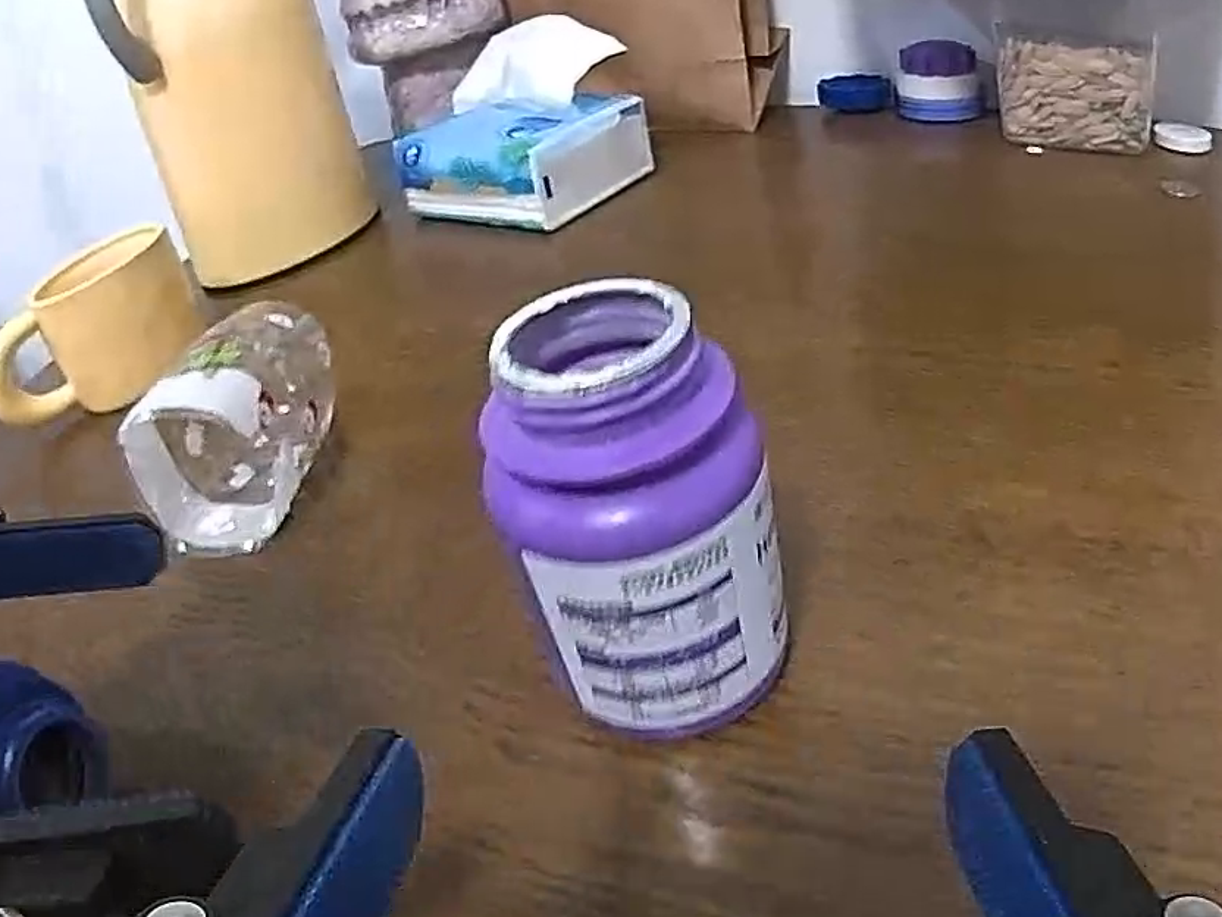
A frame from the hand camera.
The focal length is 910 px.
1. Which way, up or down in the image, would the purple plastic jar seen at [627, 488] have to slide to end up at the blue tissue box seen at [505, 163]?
up
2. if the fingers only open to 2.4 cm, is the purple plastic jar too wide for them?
yep
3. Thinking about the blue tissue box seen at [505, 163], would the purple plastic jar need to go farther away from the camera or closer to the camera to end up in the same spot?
farther
